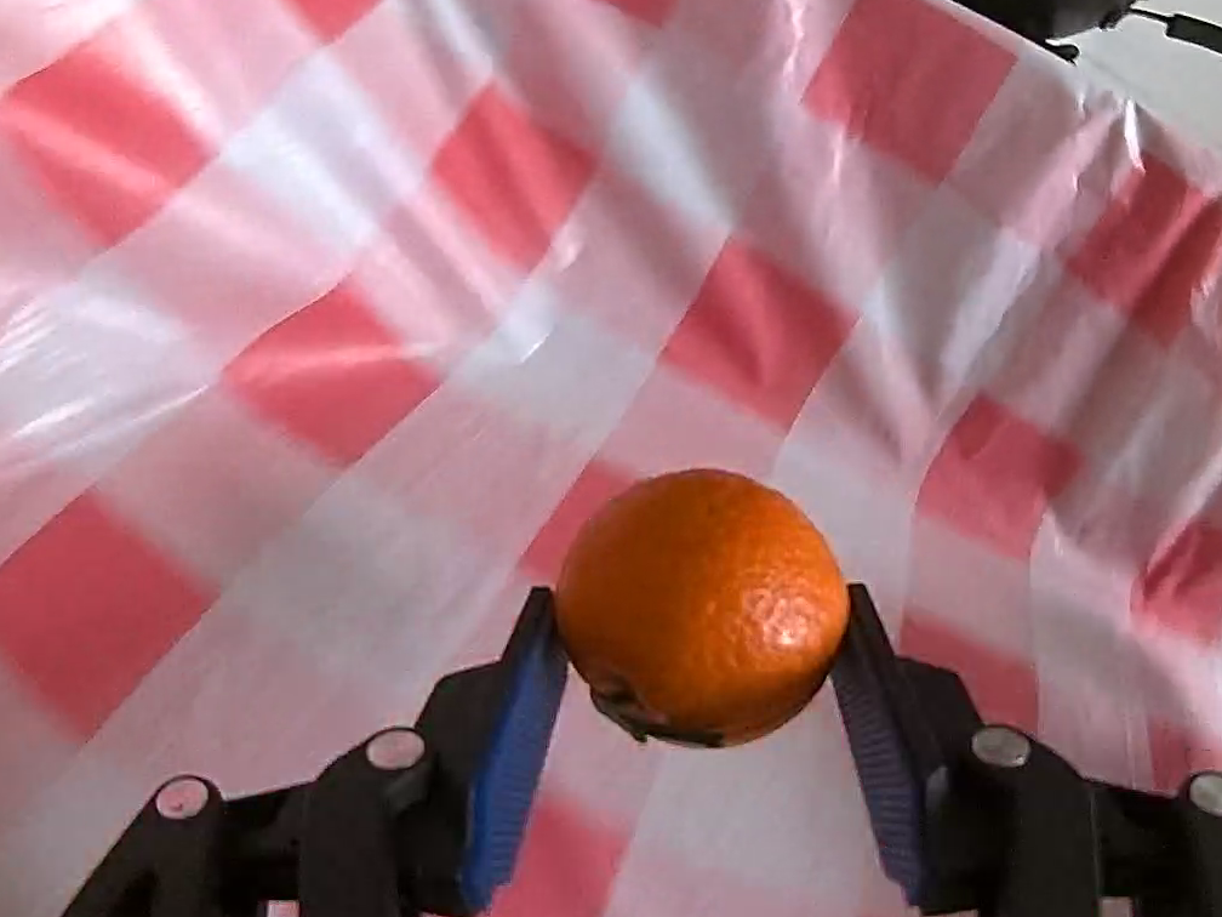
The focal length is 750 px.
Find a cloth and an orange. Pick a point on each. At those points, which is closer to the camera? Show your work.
Cloth: pixel (237, 225), depth ≈ 17.9 cm
Orange: pixel (702, 597), depth ≈ 9.4 cm
Compare the depths: 9.4 < 17.9
Closer: orange
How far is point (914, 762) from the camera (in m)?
0.073
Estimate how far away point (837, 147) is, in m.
0.241
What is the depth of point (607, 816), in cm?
14.8
